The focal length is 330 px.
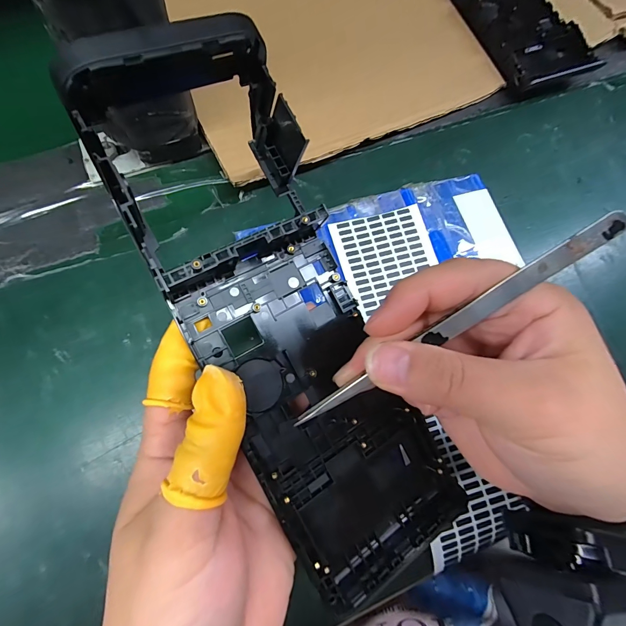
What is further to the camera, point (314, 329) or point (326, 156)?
point (326, 156)

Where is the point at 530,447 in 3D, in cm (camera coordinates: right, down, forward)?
(6.6, 4.1, 11.0)

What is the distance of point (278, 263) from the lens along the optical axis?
5.89 inches

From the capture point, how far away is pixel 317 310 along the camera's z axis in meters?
0.154

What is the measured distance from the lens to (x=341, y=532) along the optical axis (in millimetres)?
145

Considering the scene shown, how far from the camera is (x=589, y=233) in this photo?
118mm

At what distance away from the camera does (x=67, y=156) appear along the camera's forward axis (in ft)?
0.734

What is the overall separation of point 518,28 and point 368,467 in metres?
0.373

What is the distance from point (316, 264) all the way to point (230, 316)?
0.047 m

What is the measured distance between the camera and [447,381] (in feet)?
0.369

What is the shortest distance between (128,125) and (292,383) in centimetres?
18.0

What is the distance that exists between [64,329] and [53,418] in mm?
53

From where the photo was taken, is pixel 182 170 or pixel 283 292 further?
pixel 182 170

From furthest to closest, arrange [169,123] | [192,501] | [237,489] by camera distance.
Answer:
1. [169,123]
2. [237,489]
3. [192,501]

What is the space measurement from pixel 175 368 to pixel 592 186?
13.24 inches

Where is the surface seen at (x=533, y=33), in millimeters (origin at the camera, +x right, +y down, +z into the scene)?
(187, -241, 288)

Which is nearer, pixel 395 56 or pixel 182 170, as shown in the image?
pixel 182 170

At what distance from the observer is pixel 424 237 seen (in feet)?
0.756

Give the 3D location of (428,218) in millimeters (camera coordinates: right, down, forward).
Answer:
(81, -68, 241)

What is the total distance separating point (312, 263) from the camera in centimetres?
15.6

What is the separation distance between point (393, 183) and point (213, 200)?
5.37 inches

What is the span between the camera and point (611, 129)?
0.979 ft

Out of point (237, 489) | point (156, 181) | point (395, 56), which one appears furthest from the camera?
point (395, 56)
